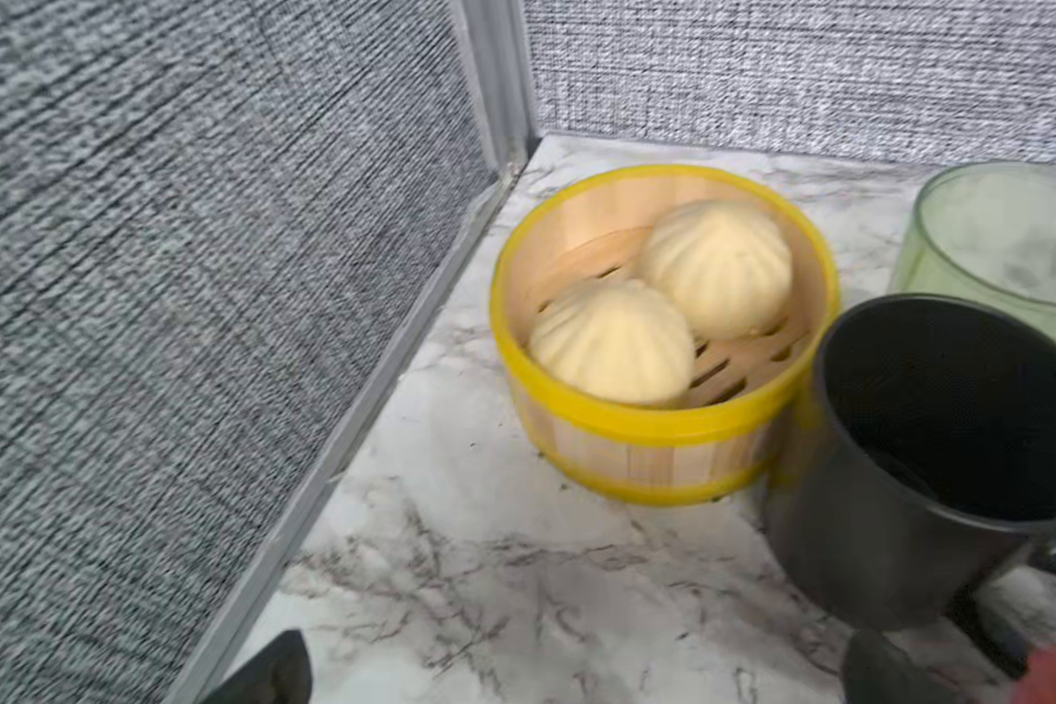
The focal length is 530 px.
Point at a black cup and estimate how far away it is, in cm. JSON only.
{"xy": [955, 445], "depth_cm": 19.7}
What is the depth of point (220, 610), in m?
0.294
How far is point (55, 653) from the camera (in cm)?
22.7
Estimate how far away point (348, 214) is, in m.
0.340
